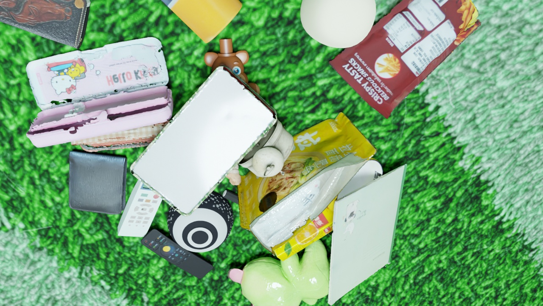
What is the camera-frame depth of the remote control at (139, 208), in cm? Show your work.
Opposite edges: (143, 183), (118, 235)
Actual span parallel to the image plane ≈ 10.1 cm
Span in the image = √((143 − 118)² + (235 − 183)²) = 58 px
Focal length ≈ 390 px
Depth = focal length × actual span ÷ span in the image = 390 × 10.1 ÷ 58 = 67.9 cm
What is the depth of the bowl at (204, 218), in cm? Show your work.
Opposite edges: (170, 235), (232, 211)
Actual span parallel to the image plane ≈ 12.0 cm
Span in the image = √((232 − 170)² + (235 − 211)²) = 66 px
Depth = focal length × actual span ÷ span in the image = 390 × 12.0 ÷ 66 = 70.9 cm
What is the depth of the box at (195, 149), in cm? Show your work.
Opposite edges: (253, 90), (160, 196)
Actual span parallel to the image plane ≈ 20.4 cm
Span in the image = √((253 − 160)² + (196 − 90)²) = 141 px
Depth = focal length × actual span ÷ span in the image = 390 × 20.4 ÷ 141 = 56.4 cm
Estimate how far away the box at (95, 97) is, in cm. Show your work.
Opposite edges: (26, 134), (172, 105)
Actual span parallel to the image plane ≈ 22.0 cm
Span in the image = √((172 − 26)² + (134 − 105)²) = 149 px
Depth = focal length × actual span ÷ span in the image = 390 × 22.0 ÷ 149 = 57.6 cm
